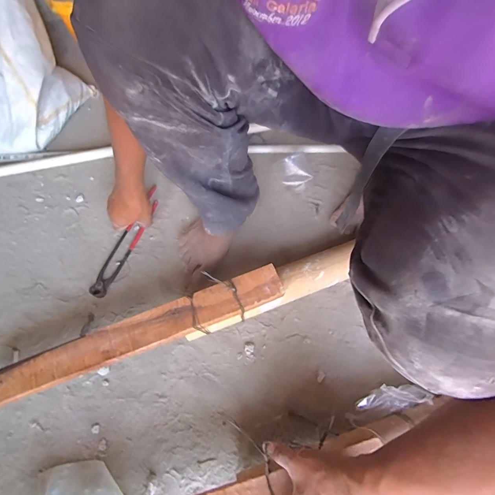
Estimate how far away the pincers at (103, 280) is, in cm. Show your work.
Endpoints: (156, 187), (91, 294)
Actual size ≈ 25.9 cm
Size in pixels = √((156 - 91)² + (294 - 187)²) = 125 px
Focal length ≈ 320 px
Distance from the camera = focal length · actual size / size in pixels = 320 · 25.9 / 125 = 66.3 cm
